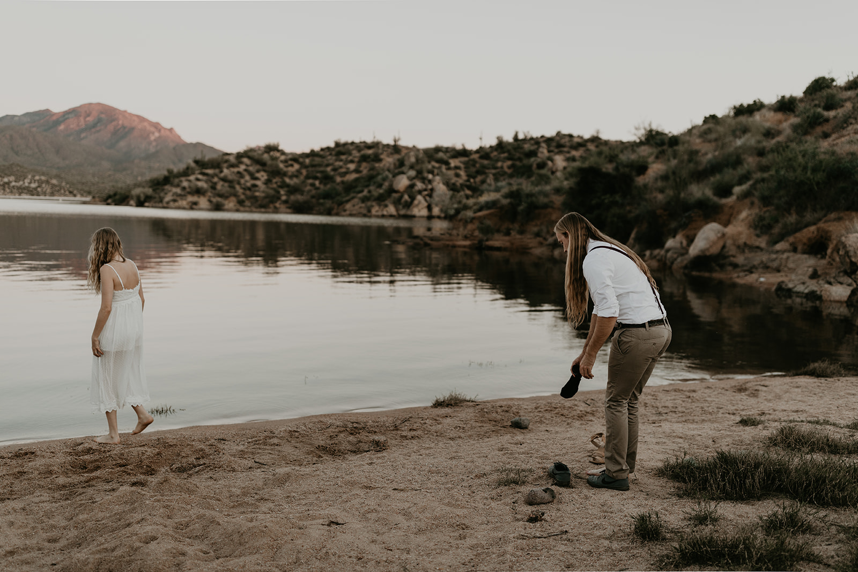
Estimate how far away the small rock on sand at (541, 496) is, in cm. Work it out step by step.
Opposite edges: (524, 499), (555, 494)
Actual span ≈ 23.6 cm
Span in pixels = sqrt((555 - 524)^2 + (499 - 494)^2) = 31 px
Focal length ≈ 620 px
Distance = focal length * actual span / span in pixels = 620 * 23.6 / 31 = 472.0 cm
